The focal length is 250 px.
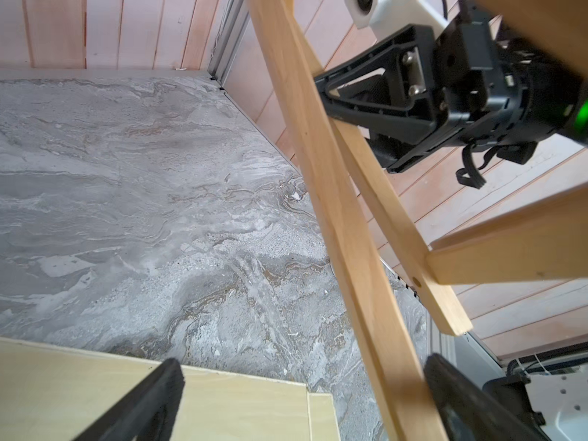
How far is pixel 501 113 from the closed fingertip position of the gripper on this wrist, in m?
0.16

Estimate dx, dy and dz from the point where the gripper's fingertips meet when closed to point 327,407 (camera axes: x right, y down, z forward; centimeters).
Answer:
(3.7, 16.1, 20.0)

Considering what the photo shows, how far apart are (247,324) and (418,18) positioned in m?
0.31

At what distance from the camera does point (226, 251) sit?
335mm

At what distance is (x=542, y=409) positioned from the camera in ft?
0.93

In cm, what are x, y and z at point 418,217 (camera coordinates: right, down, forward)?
(28.7, -0.6, 56.0)

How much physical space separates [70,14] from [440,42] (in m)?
0.45

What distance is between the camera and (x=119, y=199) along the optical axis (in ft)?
0.96

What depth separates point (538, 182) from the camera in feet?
1.47

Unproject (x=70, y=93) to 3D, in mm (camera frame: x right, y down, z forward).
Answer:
(-287, -153, 333)

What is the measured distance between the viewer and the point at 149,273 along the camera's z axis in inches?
10.50

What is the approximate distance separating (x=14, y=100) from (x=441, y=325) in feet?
1.53

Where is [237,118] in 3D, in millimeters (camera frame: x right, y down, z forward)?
(-118, -198, 524)

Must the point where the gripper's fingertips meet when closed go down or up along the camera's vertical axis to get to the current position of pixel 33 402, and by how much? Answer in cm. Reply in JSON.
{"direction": "down", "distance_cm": 6.8}

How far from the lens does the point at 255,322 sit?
30.3 cm

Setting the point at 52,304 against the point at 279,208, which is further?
the point at 279,208

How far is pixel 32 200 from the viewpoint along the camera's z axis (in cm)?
24.4

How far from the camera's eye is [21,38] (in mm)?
312

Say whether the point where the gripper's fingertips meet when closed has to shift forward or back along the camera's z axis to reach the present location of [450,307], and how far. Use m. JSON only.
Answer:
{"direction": "forward", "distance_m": 0.070}

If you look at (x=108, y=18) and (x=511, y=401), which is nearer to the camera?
(x=511, y=401)

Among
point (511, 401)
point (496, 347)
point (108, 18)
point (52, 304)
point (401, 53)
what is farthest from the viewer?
point (496, 347)

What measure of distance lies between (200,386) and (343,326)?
22.1 cm

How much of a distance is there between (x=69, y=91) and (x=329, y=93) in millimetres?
370

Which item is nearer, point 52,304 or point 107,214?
point 52,304

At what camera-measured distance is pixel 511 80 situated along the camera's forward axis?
137 millimetres

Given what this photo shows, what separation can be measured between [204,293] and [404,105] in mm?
263

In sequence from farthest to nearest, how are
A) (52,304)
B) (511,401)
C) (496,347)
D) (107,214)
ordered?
(496,347), (511,401), (107,214), (52,304)
